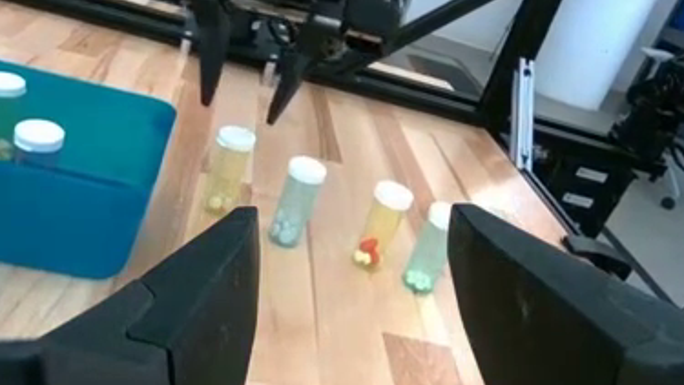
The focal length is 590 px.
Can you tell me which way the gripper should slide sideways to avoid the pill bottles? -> Right
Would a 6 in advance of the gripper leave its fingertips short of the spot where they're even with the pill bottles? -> Yes
